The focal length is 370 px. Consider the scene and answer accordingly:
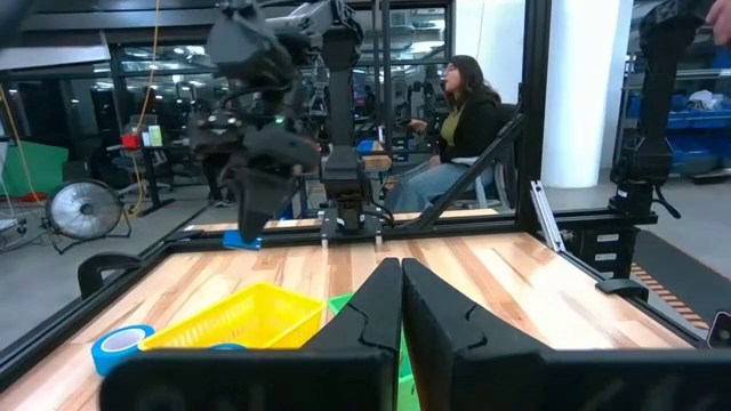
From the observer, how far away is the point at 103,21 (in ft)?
11.938

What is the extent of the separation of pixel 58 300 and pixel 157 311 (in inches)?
98.24

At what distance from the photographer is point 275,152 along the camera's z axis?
344 millimetres

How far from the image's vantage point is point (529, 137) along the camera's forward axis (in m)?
0.714

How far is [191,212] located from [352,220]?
3.528 metres

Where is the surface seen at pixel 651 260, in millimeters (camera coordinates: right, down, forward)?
(1821, 332, 2350)

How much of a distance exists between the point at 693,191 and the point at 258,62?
5028mm

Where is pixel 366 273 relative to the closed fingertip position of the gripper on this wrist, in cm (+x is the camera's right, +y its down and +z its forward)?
(-1.3, 8.6, 49.5)

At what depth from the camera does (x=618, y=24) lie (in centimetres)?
357.7

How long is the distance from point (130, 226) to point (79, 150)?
1375 mm

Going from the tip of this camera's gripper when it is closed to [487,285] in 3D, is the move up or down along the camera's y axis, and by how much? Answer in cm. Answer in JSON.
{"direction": "down", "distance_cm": 9.5}

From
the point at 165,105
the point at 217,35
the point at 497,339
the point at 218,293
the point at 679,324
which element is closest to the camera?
the point at 497,339

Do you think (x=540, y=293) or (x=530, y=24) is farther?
(x=530, y=24)

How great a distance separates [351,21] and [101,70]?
4469 millimetres

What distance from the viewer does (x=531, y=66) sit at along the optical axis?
684 mm

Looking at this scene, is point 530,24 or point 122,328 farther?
point 530,24

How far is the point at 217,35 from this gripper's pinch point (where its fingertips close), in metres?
0.346

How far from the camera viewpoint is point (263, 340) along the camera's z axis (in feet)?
1.449

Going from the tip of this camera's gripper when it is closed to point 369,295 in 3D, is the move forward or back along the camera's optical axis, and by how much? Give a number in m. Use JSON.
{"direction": "back", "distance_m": 0.030}

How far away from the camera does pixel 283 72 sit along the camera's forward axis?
384mm

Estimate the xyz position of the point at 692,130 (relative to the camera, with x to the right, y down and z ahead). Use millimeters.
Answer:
(3363, -814, 3789)

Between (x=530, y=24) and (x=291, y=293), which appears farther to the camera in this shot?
(x=530, y=24)

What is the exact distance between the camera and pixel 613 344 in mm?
403

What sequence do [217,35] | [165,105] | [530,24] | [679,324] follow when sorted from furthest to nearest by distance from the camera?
[165,105]
[530,24]
[679,324]
[217,35]

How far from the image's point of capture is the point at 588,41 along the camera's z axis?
336.9 centimetres

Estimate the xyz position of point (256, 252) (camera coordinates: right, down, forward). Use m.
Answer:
(-0.216, 0.085, 0.717)

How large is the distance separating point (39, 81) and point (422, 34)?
13.577 feet
